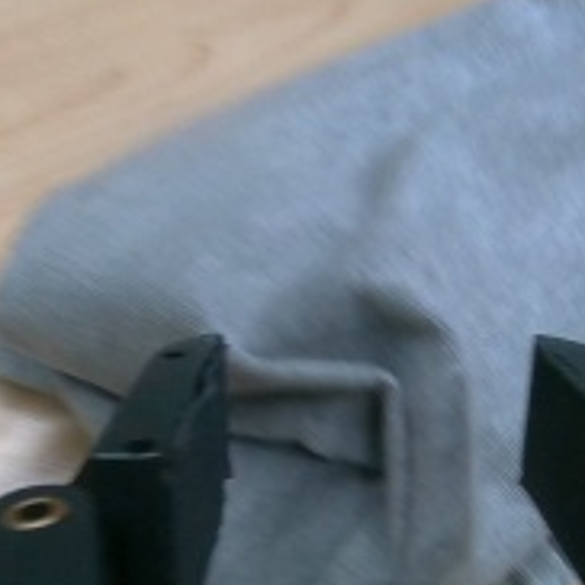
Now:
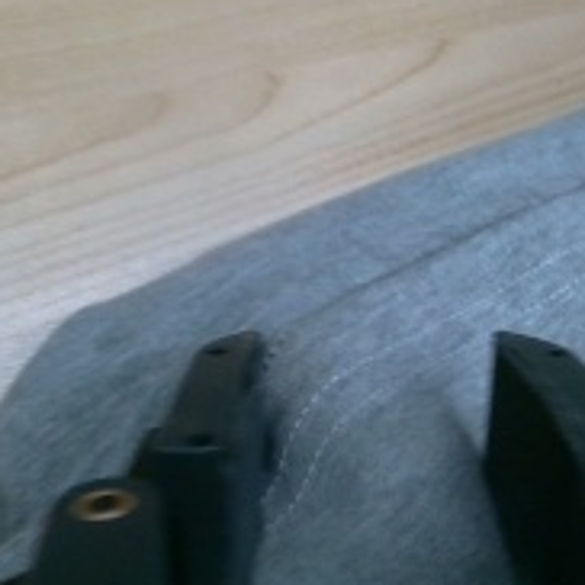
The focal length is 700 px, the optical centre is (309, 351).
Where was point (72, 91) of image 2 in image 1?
[47, 76]
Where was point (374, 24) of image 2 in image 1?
[282, 1]
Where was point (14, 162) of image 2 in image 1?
[9, 126]
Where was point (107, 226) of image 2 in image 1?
[84, 159]
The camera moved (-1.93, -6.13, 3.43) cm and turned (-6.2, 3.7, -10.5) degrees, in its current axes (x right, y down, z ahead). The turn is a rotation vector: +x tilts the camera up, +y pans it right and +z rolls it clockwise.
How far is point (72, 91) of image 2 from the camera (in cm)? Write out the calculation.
Match in image 1: (47, 76)
Lens distortion: small
Without the rotation = (47, 76) rotated by (6.2, -3.7, 10.5) degrees = (45, -76)
Parallax in y = -76 - 91 = -167 px
Pixels from centre = -76 - 351 = -427 px
Depth = (focal length * move down - pixels from centre * move ahead) / parallax = (700 * (-6.13) - (-427) * 3.43) / (-167) = (-4291 - (-1464.61)) / (-167) = -2826.39 / (-167) = 16.9 cm
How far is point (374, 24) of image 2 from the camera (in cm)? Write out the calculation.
Match in image 1: (282, 1)
Lens distortion: small
Without the rotation = (282, 1) rotated by (6.2, -3.7, 10.5) degrees = (309, -103)
Parallax in y = -103 - 24 = -127 px
Pixels from centre = -103 - 351 = -454 px
Depth = (focal length * move down - pixels from centre * move ahead) / parallax = (700 * (-6.13) - (-454) * 3.43) / (-127) = (-4291 - (-1557.22)) / (-127) = -2733.78 / (-127) = 21.5 cm
